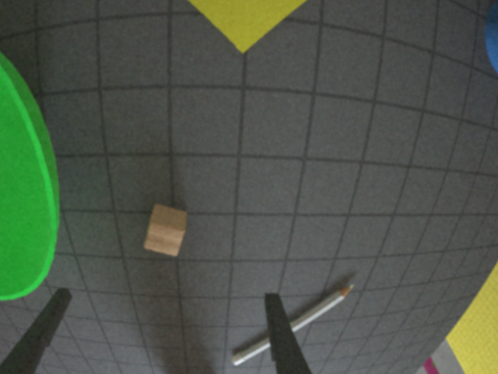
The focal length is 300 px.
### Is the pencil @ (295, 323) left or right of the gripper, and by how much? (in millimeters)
Just about 86 millimeters right.

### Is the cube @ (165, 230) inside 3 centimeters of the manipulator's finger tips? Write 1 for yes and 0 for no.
0

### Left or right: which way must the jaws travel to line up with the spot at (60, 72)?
Going by the photo, left.

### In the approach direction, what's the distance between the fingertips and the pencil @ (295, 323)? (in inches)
The pencil @ (295, 323): 2.5 inches.

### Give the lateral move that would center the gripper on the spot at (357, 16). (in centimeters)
9.6 centimeters right, approximately.

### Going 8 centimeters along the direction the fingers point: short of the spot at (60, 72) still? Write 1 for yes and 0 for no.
0

